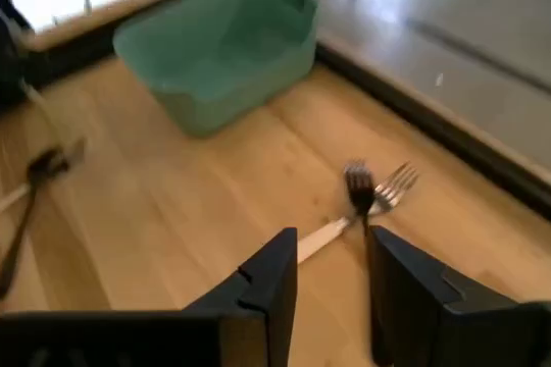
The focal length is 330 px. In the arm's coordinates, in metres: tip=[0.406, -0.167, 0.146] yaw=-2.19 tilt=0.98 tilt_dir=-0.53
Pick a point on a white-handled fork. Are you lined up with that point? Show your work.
White-handled fork: at (399, 182)
Going straight down, the gripper lands at: (344, 336)
Error right in the picture ≈ 0.060 m
Error up in the picture ≈ 0.130 m
Picture right, in the arm's axes = (cos(yaw), sin(yaw)) = (cos(-2.19), sin(-2.19)) = (-0.580, -0.814)
Picture up, in the arm's axes = (-sin(yaw), cos(yaw)) = (0.814, -0.580)
Move = error right × picture right + error up × picture up = 0.060 × (-0.580, -0.814) + 0.130 × (0.814, -0.580) = (0.071, -0.124) m
Target = tip + move = (0.406, -0.167) + (0.071, -0.124) = (0.477, -0.291) m
Distance to move = √(0.071² + (-0.124)²) = 0.143 m
Lined up (within 0.02 m)? 0.143 ≥ 0.02, so no
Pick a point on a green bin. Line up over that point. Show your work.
Green bin: at (215, 52)
Going straight down, the gripper lands at: (344, 336)
Error right in the picture ≈ -0.146 m
Error up in the picture ≈ 0.348 m
Picture right, in the arm's axes = (cos(yaw), sin(yaw)) = (cos(-2.19), sin(-2.19)) = (-0.580, -0.814)
Picture up, in the arm's axes = (-sin(yaw), cos(yaw)) = (0.814, -0.580)
Move = error right × picture right + error up × picture up = -0.146 × (-0.580, -0.814) + 0.348 × (0.814, -0.580) = (0.368, -0.083) m
Target = tip + move = (0.406, -0.167) + (0.368, -0.083) = (0.774, -0.250) m
Distance to move = √(0.368² + (-0.083)²) = 0.377 m
Lined up before moving (within 0.02 m)? 0.377 ≥ 0.02, so no
